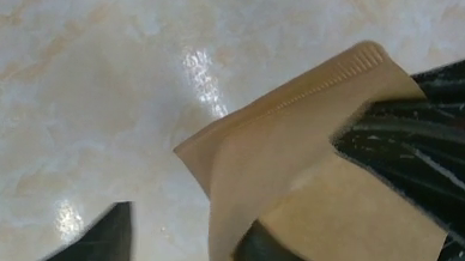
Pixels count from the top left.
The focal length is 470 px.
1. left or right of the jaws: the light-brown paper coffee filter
right
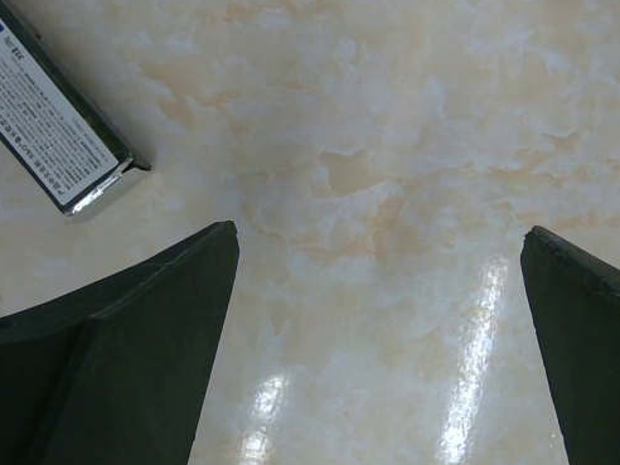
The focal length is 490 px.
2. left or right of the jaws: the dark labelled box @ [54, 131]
left
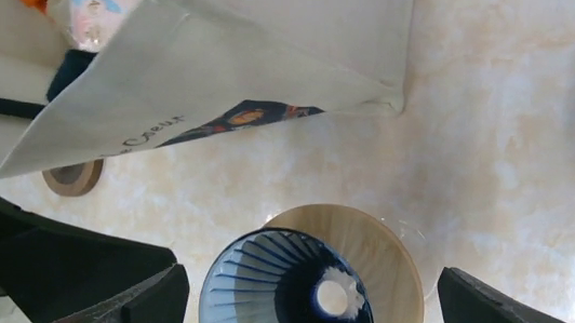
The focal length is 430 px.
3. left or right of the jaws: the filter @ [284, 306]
left
